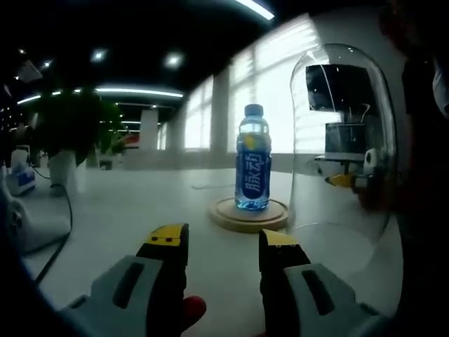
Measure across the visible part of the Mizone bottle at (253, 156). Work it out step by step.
Real size ≈ 6.6 cm
Edge pixels: (236, 156), (271, 158)
Apparent size = √((271 - 236)² + (158 - 156)²) = 35 px
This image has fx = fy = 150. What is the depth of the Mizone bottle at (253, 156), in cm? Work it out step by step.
Depth = focal length × real size / apparent size = 150 × 6.6 / 35 = 28.3 cm
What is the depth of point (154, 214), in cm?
26.2
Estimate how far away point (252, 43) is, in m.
2.002
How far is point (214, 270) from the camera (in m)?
0.126
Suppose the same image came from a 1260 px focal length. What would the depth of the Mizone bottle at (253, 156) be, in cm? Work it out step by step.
Depth = focal length × real size / apparent size = 1260 × 6.6 / 35 = 237.6 cm
